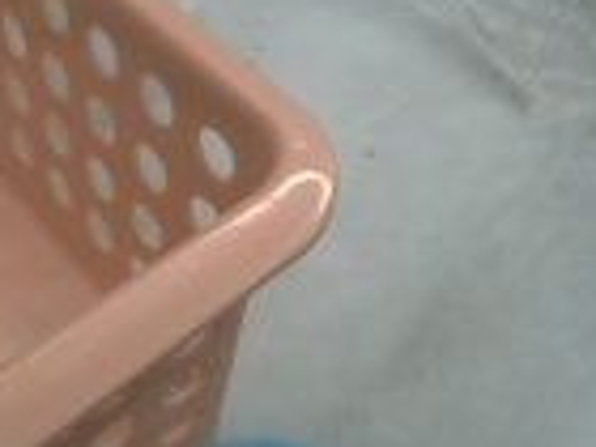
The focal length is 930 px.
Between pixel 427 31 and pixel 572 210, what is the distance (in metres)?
0.072

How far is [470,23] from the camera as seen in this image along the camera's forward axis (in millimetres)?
284

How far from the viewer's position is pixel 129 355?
0.104 meters

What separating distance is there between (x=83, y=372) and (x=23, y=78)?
0.327ft

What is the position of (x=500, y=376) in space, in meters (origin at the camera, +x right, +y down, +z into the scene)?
(0.043, 0.033, 0.207)

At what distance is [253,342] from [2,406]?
10.9 cm

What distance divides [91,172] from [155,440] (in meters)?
0.054

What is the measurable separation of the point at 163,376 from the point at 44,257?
7.5 centimetres

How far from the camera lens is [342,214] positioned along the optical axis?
0.230 metres

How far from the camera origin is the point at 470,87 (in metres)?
0.265

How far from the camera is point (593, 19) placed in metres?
0.292

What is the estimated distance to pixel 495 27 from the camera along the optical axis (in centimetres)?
28.3

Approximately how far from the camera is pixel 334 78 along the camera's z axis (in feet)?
0.852

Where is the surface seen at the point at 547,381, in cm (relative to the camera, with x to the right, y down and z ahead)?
(5.3, 3.4, 20.8)

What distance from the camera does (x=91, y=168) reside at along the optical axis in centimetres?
17.8

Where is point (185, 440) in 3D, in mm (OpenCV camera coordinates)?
(-22, 41, 173)

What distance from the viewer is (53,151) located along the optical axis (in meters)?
0.188

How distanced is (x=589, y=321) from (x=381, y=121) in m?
0.073
